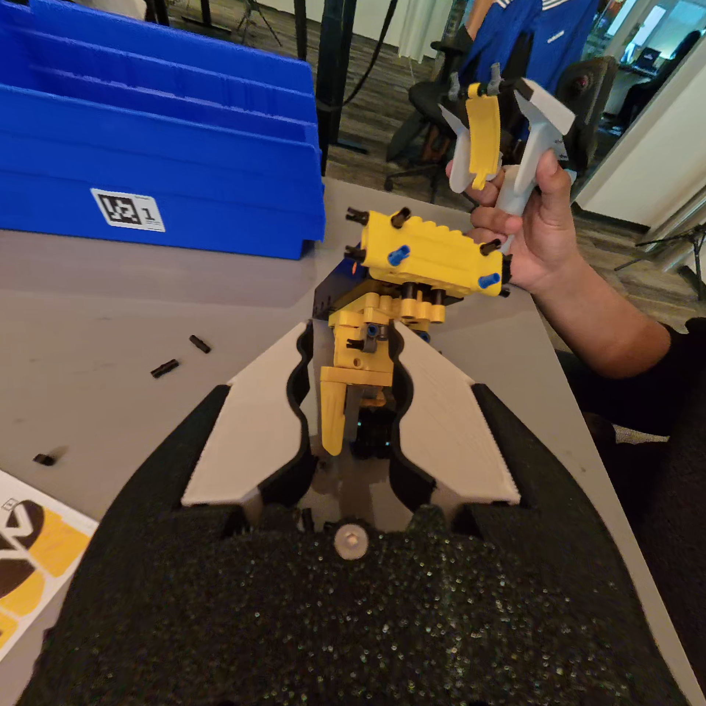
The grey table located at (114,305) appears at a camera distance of 21 centimeters.
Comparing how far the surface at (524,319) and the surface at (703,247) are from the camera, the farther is the surface at (703,247).
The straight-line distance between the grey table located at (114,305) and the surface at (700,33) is 721 centimeters.
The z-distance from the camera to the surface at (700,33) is 384 centimeters.
